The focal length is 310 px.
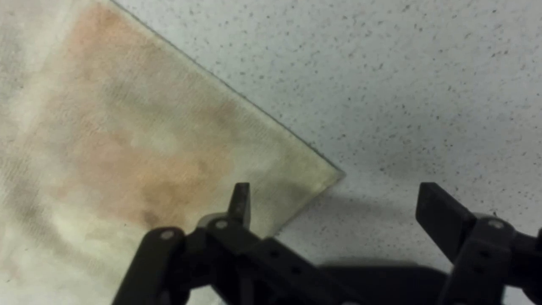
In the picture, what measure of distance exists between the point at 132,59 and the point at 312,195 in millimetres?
129

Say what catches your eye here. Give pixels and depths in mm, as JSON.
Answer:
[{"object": "towel", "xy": [148, 117], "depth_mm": 176}]

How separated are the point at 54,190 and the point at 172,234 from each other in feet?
0.462

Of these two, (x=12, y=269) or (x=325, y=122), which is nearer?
(x=325, y=122)

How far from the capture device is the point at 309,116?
0.567 ft

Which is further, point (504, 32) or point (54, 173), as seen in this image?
point (54, 173)

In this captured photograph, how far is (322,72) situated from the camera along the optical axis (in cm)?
16.2

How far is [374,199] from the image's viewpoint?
0.197 metres

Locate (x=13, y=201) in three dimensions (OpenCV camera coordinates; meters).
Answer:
(-0.171, 0.032, 0.205)

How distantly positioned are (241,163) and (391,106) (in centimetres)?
9.1

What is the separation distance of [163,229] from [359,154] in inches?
4.70

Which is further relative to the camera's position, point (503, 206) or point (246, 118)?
point (503, 206)

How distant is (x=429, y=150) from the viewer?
7.12 inches

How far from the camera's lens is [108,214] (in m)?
0.209

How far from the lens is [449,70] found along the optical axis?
159mm

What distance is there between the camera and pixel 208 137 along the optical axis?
0.181 metres

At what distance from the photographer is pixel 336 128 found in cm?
17.6

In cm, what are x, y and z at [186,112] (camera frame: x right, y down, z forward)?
(-4.8, -2.3, 17.4)
